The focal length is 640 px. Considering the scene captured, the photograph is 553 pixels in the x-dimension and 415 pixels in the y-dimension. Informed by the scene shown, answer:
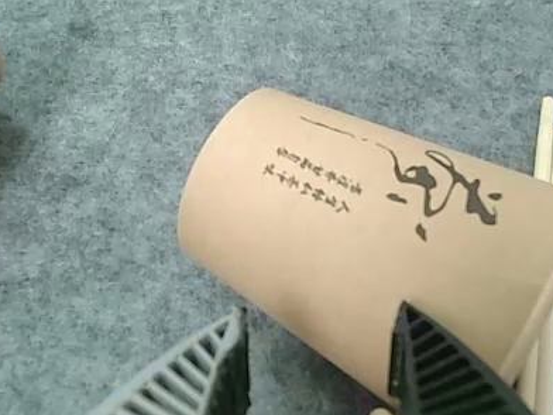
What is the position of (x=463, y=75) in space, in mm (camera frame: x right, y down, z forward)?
(70, -49, 236)

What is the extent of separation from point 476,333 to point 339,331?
0.032 metres

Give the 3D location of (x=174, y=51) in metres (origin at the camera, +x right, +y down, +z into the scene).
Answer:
(-0.037, -0.057, 0.238)

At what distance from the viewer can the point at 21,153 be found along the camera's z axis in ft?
0.730

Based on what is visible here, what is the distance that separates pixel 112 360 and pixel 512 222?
0.403 ft

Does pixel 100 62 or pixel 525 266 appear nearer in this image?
pixel 525 266

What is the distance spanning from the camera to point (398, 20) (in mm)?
246

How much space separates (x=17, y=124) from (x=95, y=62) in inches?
1.37

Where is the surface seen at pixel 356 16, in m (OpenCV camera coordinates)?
(0.031, -0.073, 0.246)

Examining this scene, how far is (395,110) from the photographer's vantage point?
229 millimetres

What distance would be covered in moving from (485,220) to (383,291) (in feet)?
0.086

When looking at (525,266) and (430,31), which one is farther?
(430,31)

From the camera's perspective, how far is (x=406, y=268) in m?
0.134

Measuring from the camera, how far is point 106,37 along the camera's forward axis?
0.788 ft

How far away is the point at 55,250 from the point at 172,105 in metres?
0.064

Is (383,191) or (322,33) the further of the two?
(322,33)

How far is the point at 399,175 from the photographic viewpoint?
0.141 metres

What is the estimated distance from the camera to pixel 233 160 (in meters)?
0.155

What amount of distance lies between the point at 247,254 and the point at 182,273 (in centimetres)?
5.5

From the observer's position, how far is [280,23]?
244 millimetres

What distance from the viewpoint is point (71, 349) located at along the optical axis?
193 mm
